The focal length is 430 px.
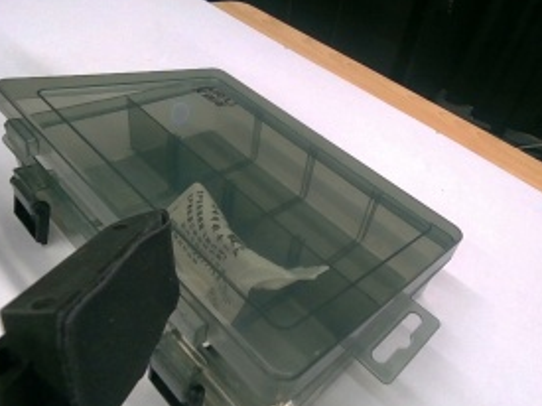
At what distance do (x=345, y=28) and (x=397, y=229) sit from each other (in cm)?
139.3

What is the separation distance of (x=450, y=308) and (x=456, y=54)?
6.314 ft

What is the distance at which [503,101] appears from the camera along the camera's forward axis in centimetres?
185.3

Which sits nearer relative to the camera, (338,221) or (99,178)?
(99,178)

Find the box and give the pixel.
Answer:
(237,190)

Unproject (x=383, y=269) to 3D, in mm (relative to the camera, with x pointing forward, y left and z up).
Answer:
(171, -46, -27)

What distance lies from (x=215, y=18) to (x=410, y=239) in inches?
15.70

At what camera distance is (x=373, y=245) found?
0.808 feet

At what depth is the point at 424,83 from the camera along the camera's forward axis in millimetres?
1716

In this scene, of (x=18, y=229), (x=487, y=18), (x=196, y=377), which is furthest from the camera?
(x=487, y=18)

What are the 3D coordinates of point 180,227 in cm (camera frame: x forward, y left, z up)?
(20.6, 4.1, -1.1)

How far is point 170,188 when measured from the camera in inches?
10.63

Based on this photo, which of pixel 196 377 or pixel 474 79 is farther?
pixel 474 79

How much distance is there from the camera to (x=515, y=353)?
0.691ft

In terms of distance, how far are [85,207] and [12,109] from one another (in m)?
0.07

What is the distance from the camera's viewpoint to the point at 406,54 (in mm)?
1440

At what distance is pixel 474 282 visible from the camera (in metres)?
0.24

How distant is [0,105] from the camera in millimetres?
221
